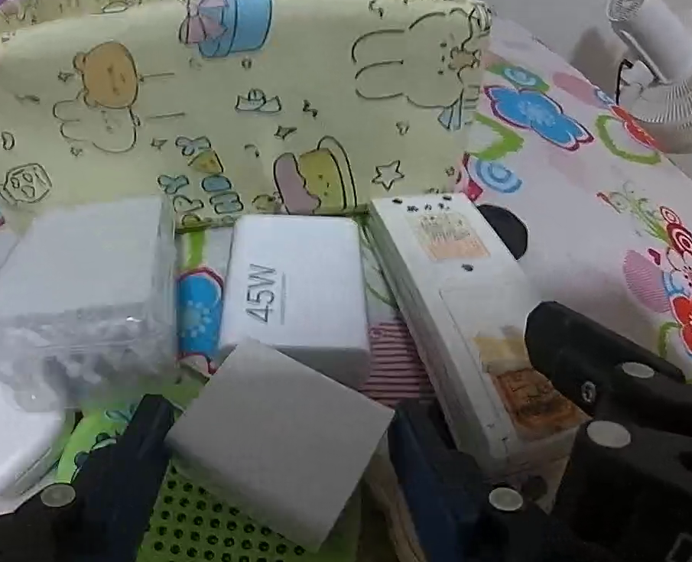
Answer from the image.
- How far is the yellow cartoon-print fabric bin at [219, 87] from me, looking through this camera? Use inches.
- 5.7 inches.
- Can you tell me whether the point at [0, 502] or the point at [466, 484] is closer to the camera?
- The point at [466, 484].
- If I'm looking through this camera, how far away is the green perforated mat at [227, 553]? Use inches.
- 4.2 inches.
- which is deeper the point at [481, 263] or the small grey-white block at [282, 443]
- The point at [481, 263].
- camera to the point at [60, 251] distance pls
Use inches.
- 5.0 inches.
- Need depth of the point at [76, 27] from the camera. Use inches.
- 4.5 inches.
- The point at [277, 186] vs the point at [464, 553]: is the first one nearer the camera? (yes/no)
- No.
